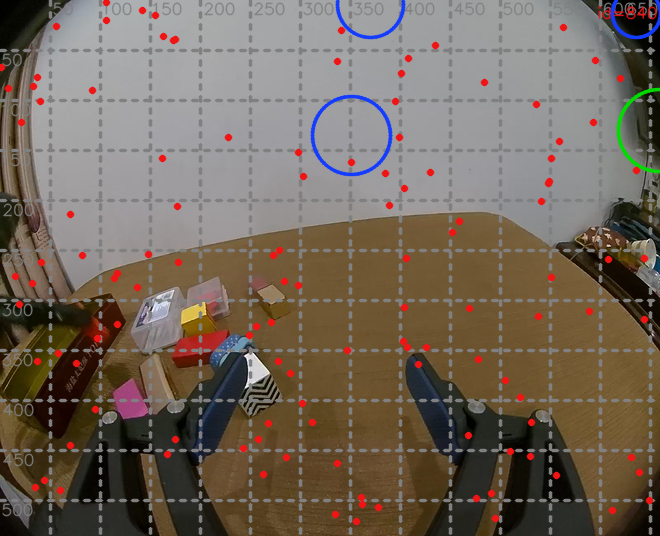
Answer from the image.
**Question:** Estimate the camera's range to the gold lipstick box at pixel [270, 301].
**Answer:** 26.2 centimeters

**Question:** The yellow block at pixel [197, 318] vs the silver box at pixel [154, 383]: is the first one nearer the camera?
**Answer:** No

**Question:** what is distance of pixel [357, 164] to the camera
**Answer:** 48.0 centimeters

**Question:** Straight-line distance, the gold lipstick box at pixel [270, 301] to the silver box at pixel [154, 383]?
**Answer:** 14.9 centimeters

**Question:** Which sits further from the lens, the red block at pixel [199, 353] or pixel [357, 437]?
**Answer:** The red block at pixel [199, 353]

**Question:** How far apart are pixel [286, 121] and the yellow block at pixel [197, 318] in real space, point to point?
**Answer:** 42.6 centimeters

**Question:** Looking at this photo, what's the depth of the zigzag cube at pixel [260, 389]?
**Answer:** 16.0 centimeters

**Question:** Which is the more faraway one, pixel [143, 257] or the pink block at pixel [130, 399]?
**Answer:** Pixel [143, 257]

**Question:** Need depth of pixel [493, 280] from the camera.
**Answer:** 26.4 centimeters

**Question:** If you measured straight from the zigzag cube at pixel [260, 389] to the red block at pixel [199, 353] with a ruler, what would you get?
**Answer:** 8.8 centimeters

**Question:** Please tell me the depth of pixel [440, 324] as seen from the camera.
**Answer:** 22.1 centimeters

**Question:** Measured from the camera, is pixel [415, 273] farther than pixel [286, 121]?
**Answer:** No

